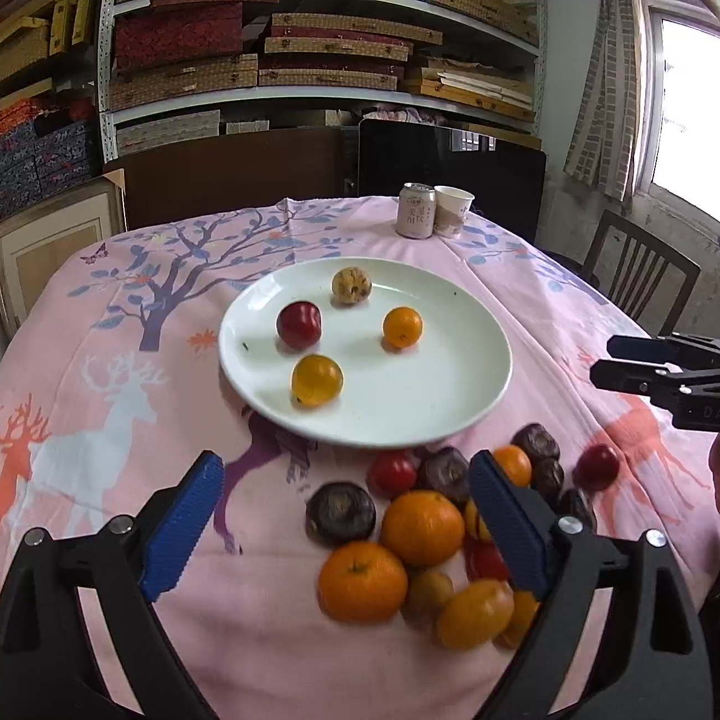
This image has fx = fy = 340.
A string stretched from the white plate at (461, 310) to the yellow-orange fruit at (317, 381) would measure 18.9 cm.
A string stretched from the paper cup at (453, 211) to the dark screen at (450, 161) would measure 87.5 cm.
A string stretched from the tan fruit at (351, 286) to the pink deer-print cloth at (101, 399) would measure 26.7 cm.
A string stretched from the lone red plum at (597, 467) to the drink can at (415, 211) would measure 47.2 cm.
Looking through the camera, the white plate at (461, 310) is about 34.4 cm away.
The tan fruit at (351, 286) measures 4.1 cm across.
